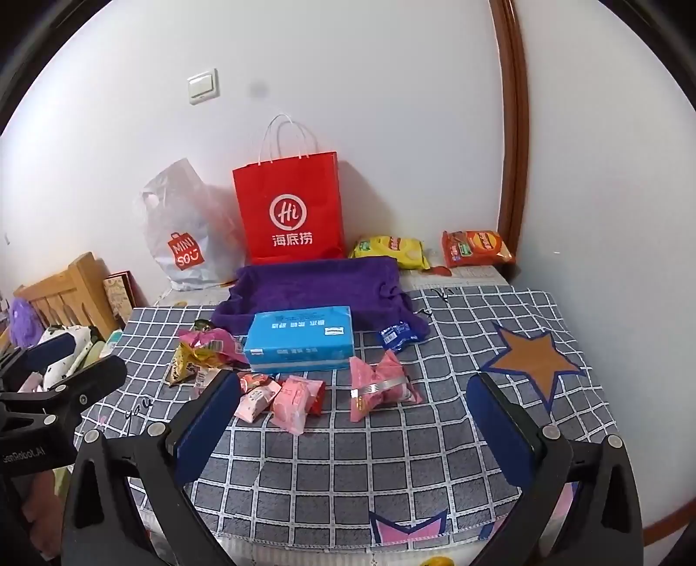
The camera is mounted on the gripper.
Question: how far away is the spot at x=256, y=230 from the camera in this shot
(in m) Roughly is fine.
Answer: 0.58m

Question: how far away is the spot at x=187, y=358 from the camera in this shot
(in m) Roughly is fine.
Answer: 0.35m

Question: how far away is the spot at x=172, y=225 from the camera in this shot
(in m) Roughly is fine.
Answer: 0.50m

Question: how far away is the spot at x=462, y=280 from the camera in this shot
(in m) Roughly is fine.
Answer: 0.57m

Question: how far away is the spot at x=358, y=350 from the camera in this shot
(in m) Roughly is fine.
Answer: 0.41m

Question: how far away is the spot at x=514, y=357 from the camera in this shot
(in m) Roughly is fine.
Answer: 0.36m

